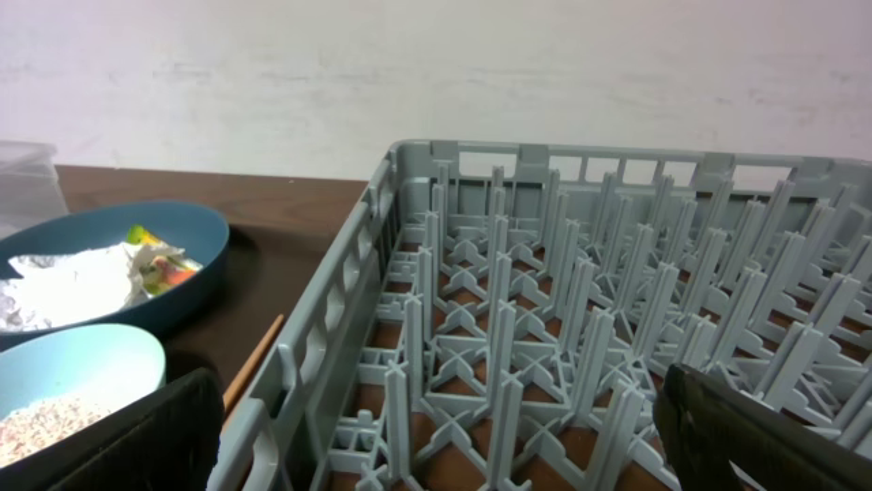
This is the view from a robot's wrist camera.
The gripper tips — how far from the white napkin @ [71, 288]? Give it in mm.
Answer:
around 385 mm
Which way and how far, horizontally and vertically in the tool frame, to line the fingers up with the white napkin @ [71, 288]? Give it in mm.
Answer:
left by 290 mm, down by 107 mm
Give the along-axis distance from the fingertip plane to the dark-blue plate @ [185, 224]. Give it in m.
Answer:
around 0.337 m
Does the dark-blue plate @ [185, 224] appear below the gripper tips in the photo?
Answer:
no
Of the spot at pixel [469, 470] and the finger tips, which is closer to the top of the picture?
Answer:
the finger tips
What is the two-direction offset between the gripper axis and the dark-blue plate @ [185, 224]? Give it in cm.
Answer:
left by 25.0 cm, down by 9.5 cm
